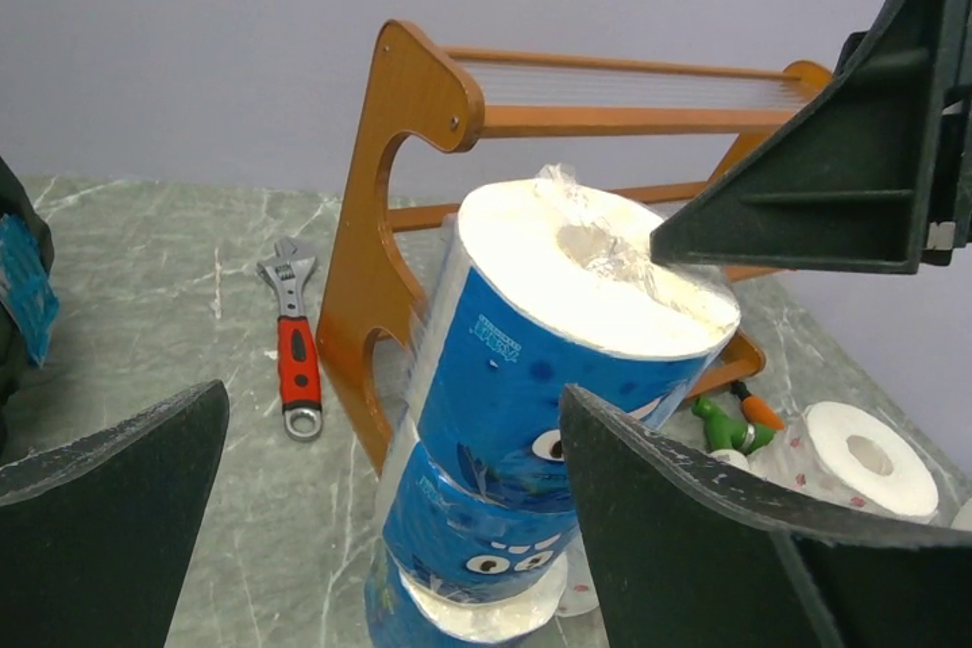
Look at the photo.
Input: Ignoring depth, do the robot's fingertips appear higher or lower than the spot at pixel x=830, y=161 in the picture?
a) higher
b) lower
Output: b) lower
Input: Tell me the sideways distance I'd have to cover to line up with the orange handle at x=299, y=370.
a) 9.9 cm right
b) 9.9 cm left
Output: b) 9.9 cm left
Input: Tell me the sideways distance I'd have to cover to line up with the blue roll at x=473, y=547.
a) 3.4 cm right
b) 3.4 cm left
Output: a) 3.4 cm right
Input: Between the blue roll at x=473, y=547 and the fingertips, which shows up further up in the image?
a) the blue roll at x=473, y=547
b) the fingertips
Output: b) the fingertips
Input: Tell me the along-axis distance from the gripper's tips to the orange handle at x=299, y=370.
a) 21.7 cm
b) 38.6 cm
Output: a) 21.7 cm
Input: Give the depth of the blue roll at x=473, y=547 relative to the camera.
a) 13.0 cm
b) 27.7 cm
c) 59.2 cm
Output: b) 27.7 cm
